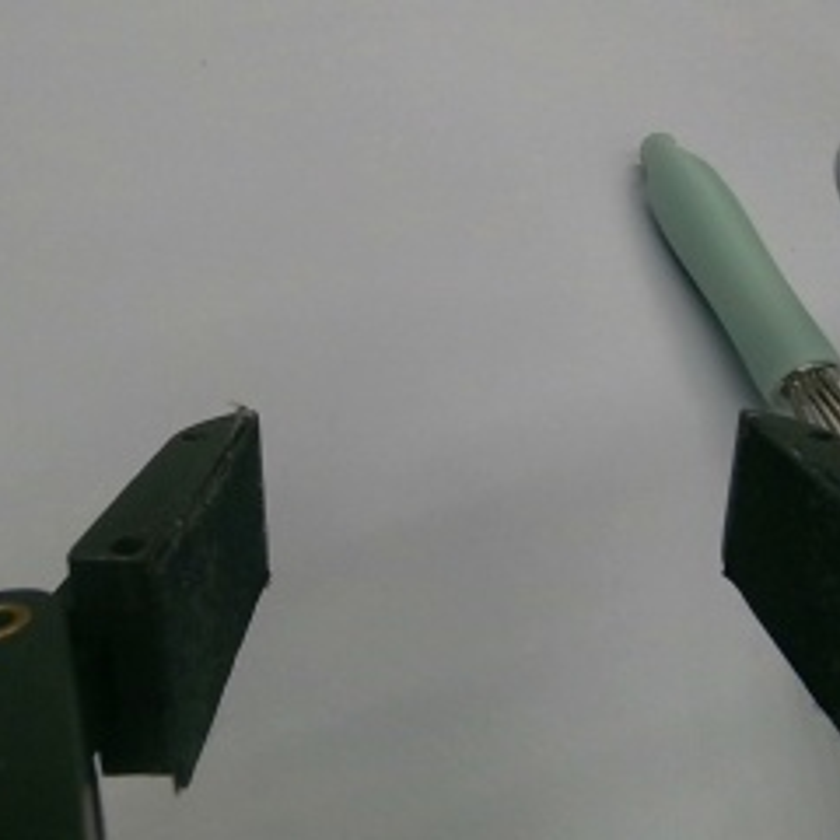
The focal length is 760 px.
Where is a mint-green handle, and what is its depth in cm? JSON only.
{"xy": [701, 218], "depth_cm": 24.5}
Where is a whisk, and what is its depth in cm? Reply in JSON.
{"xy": [789, 358], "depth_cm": 20.5}
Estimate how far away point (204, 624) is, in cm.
8.0
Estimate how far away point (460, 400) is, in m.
0.221
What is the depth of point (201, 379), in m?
0.219
